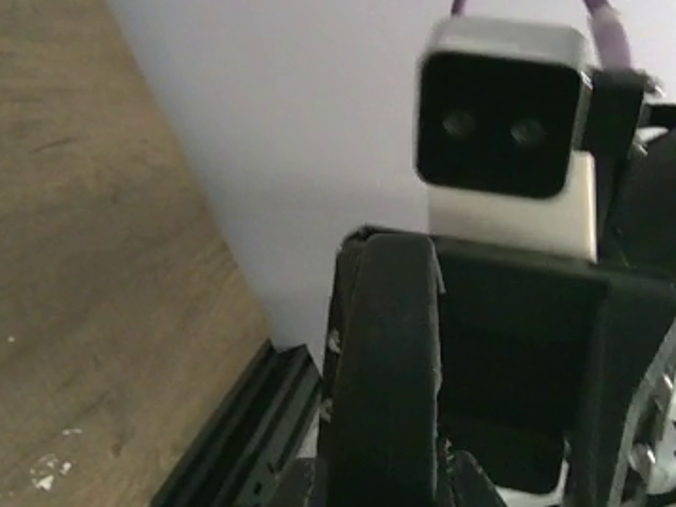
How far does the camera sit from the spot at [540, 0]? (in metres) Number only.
0.718
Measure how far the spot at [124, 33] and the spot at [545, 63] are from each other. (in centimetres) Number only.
71.1
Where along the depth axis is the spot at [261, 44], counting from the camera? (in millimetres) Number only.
780
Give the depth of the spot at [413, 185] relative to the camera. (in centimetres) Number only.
79.2
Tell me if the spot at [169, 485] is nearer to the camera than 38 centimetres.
no
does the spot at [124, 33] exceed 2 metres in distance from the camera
no
